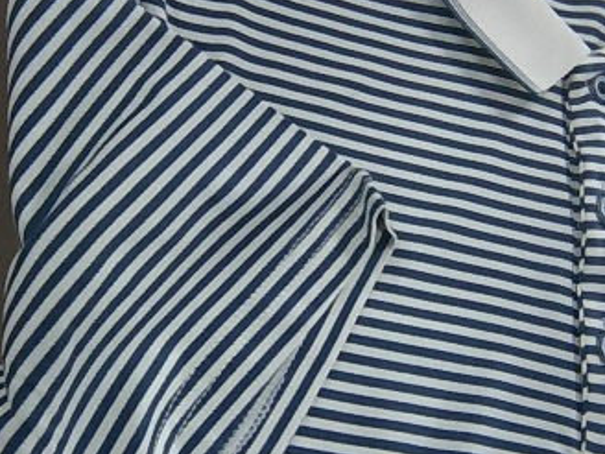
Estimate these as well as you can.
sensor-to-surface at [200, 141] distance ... 26.0 cm
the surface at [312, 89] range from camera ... 29.4 cm
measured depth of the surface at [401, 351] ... 27.8 cm
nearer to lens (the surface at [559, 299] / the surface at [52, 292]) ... the surface at [52, 292]
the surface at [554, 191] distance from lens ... 32.1 cm
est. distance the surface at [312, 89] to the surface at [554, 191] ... 9.8 cm
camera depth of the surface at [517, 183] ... 31.7 cm
